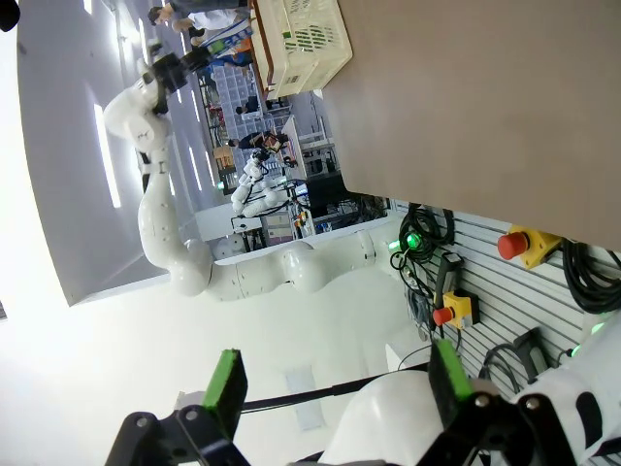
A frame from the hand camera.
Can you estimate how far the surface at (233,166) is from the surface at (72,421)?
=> 4.67 m
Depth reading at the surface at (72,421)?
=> 2.10 m
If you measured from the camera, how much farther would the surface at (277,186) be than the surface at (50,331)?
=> 1.67 m
